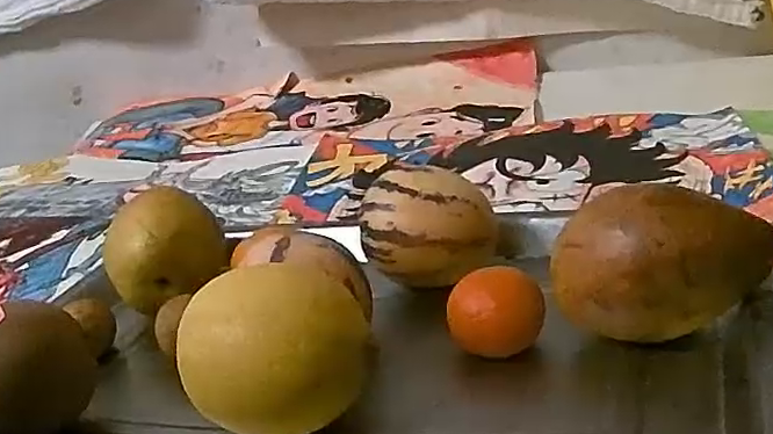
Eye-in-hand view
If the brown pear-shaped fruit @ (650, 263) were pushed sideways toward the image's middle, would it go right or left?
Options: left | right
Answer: left
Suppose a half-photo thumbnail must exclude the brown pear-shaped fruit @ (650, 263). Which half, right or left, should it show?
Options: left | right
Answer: left
